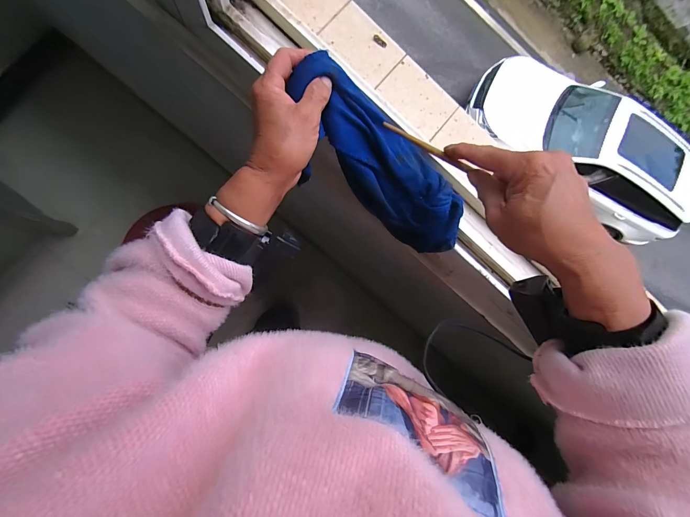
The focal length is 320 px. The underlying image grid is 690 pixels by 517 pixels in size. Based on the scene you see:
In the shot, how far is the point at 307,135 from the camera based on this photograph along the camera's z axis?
0.279 meters

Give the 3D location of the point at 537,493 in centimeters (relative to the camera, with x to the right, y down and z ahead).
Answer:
(12.6, 15.3, 21.1)

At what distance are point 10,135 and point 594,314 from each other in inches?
66.33

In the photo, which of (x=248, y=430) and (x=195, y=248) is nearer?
(x=248, y=430)

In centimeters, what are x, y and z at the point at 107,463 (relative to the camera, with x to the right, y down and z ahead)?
(-9.5, 8.2, 12.9)

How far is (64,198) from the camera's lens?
4.585 ft

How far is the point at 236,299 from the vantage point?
12.37 inches

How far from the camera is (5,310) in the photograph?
1.049 meters

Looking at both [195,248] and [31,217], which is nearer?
[195,248]

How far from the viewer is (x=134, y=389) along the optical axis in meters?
0.177

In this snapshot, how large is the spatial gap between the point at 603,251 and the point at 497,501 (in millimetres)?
171

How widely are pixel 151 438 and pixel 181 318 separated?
14.7 cm

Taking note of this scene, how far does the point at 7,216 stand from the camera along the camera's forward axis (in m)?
0.946

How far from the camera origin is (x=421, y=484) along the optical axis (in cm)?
14.4

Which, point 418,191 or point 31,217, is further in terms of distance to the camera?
point 31,217

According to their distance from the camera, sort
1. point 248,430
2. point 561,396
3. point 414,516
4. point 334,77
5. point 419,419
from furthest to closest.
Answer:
point 334,77 > point 561,396 > point 419,419 > point 248,430 > point 414,516

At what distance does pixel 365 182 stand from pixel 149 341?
252mm

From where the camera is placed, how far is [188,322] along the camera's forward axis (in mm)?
285

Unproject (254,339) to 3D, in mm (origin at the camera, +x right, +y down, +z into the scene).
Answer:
(-71, 63, 253)

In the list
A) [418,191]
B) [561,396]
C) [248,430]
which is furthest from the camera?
[418,191]

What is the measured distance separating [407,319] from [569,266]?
3.525 feet

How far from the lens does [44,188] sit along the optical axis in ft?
4.285

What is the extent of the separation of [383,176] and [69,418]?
1.028 feet
